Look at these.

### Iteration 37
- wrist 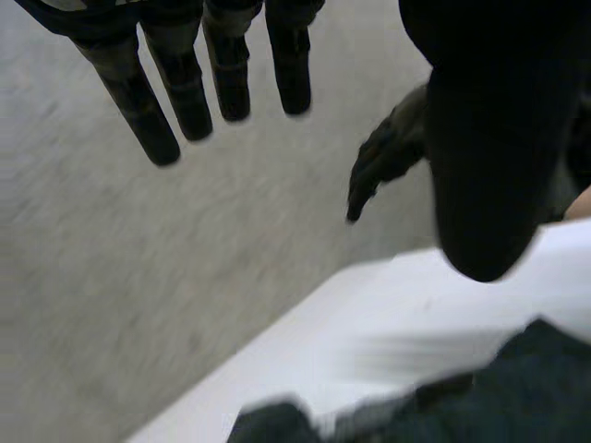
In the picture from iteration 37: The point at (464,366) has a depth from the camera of 37.4 cm.

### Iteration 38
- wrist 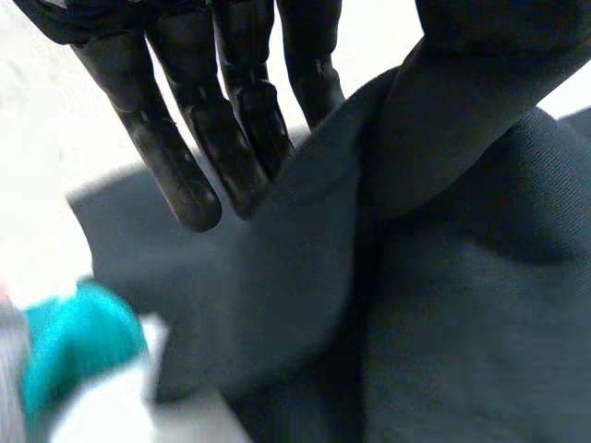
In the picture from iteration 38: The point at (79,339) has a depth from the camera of 20.7 cm.
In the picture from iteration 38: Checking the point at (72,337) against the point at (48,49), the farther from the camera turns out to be the point at (48,49).
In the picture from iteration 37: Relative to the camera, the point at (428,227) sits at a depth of 131.8 cm.
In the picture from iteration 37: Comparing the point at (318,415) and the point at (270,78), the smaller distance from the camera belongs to the point at (318,415).
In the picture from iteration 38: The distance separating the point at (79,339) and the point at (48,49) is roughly 42.1 cm.
